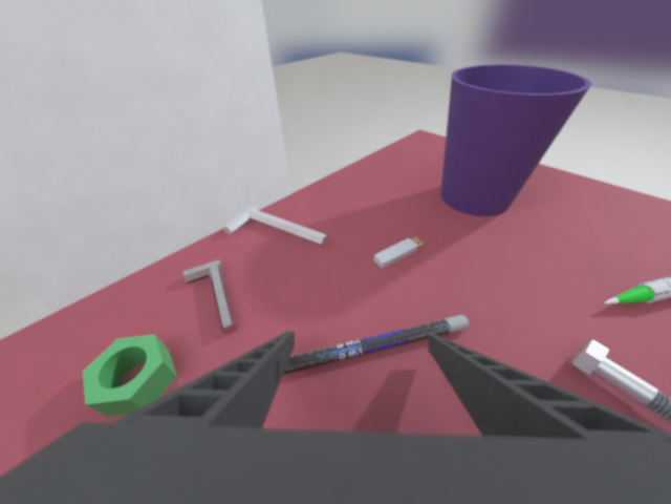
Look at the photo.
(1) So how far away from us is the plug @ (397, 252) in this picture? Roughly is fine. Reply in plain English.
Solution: I'd estimate 0.20 m.
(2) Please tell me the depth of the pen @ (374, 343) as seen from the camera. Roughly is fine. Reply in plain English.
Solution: Roughly 0.15 m from the viewpoint.
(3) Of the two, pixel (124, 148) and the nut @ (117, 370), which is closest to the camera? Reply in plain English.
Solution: The nut @ (117, 370) is closer.
